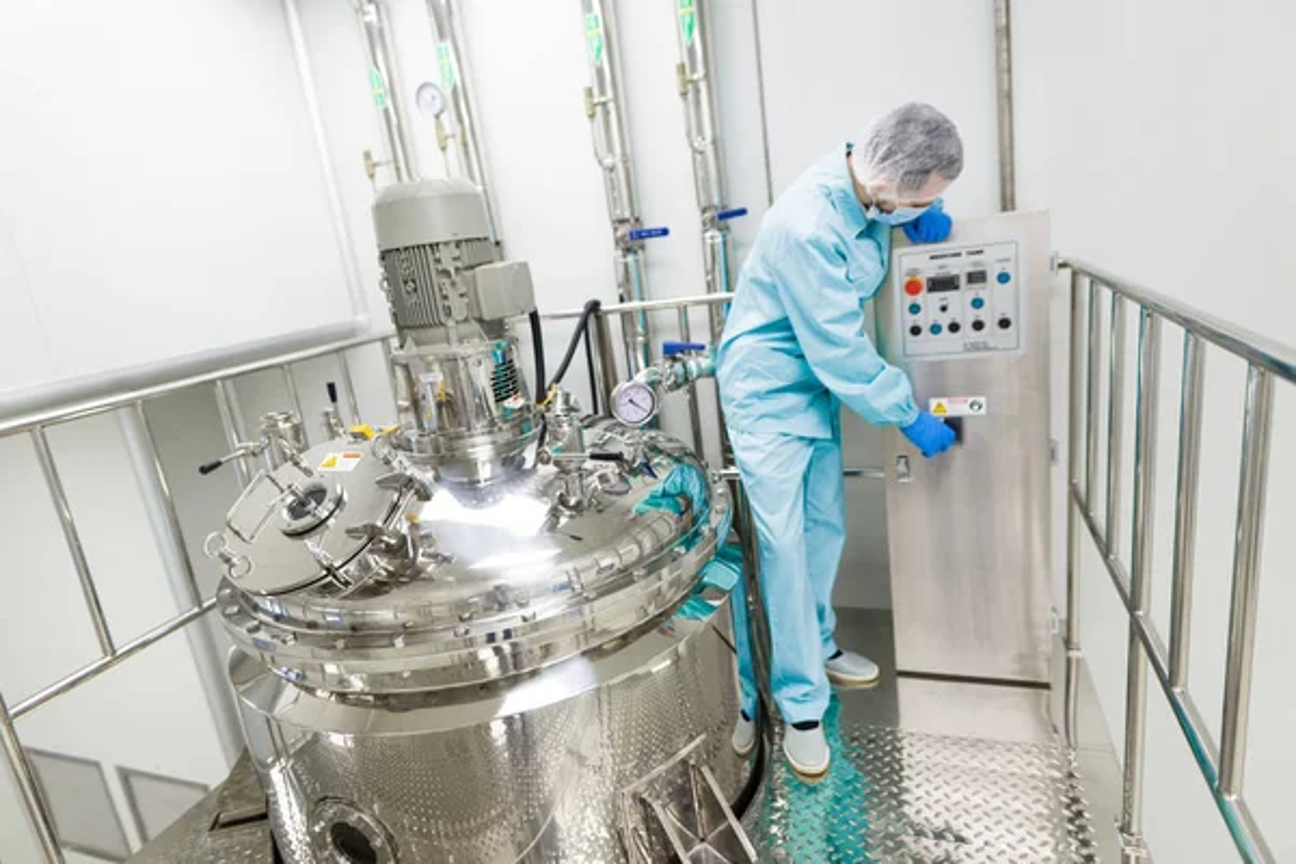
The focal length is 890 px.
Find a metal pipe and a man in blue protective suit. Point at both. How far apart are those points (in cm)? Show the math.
Metal pipe: at (1139, 573), depth ≈ 169.6 cm
Man in blue protective suit: at (808, 389), depth ≈ 230.0 cm
Offset in the image plane ≈ 64.6 cm
Depth offset = 230.0 - 169.6 = 60.4 cm
Total distance = √(offset in the image plane² + depth offset²) = √(64.6² + 60.4²) = 88.4 cm
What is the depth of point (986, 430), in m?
2.359
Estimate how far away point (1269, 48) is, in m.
1.958
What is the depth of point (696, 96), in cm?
281.4
